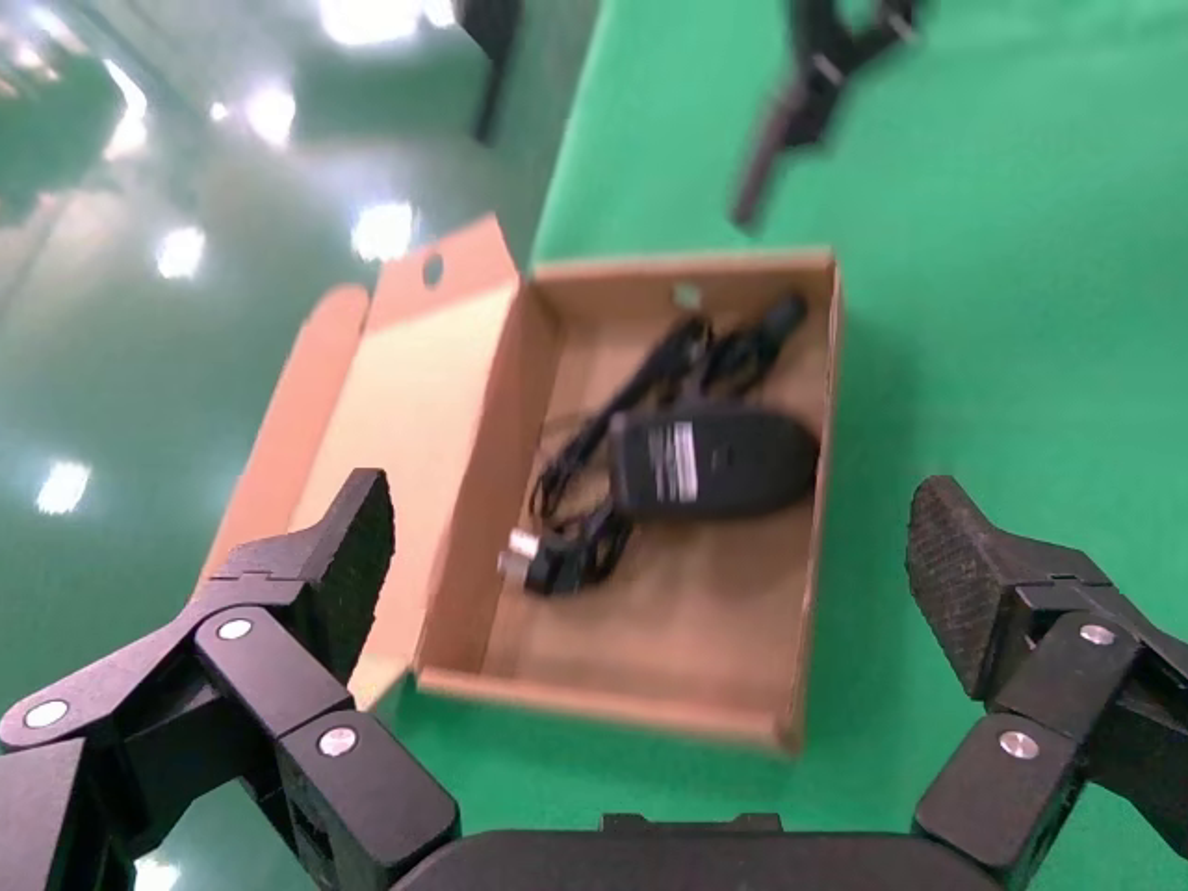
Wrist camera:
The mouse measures 5 cm across.
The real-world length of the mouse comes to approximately 10 cm.
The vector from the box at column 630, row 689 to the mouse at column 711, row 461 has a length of 12 cm.
